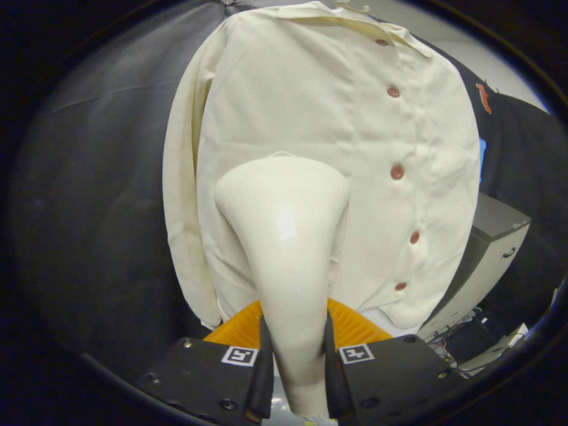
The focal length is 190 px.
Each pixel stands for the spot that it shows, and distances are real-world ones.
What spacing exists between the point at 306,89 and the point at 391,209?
0.509ft

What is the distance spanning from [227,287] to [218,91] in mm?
235

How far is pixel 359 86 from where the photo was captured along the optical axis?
13.8 centimetres

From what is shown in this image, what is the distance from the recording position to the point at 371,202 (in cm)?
17.0

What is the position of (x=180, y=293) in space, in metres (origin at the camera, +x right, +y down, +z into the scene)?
(-0.203, 0.172, 0.303)

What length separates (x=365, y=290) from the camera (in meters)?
0.19

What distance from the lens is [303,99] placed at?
0.14 meters

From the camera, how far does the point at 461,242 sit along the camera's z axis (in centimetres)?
19.1

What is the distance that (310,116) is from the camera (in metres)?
0.15

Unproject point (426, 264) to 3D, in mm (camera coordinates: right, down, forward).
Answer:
(186, 77, 195)

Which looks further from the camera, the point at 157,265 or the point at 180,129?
the point at 157,265

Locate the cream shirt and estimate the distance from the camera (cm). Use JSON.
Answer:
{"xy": [331, 154], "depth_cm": 15.9}

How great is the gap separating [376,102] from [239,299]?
0.28 meters

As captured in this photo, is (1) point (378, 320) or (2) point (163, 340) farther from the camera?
(2) point (163, 340)

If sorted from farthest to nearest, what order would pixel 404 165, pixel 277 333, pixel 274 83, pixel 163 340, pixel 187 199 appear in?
pixel 163 340 → pixel 187 199 → pixel 404 165 → pixel 274 83 → pixel 277 333

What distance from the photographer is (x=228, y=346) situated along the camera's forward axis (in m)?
0.07

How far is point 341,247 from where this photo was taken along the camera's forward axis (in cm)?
18.2

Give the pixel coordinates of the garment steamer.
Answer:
(284, 237)

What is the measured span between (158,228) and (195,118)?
210mm
